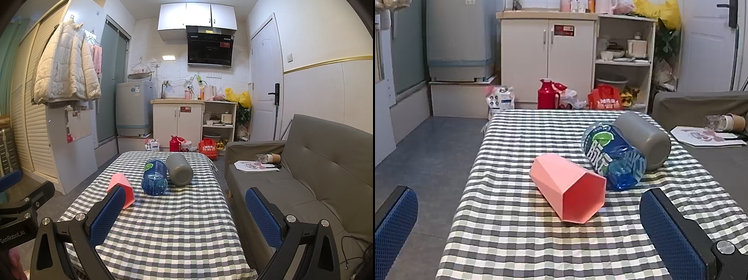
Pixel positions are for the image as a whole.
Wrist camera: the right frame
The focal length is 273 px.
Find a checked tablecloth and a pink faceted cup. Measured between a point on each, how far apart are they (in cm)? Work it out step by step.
Checked tablecloth: at (538, 274), depth ~ 23.3 cm
Pink faceted cup: at (568, 188), depth ~ 28.6 cm
Offset in the image plane ~ 8.2 cm
Depth offset = 28.6 - 23.3 = 5.3 cm
Total distance = sqrt(offset in the image plane**2 + depth offset**2) = sqrt(8.2**2 + 5.3**2) = 9.8 cm
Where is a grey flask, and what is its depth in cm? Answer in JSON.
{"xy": [644, 139], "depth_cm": 40.1}
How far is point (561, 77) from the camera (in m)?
2.055
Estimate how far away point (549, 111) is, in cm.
69.4
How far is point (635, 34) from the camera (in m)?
2.135
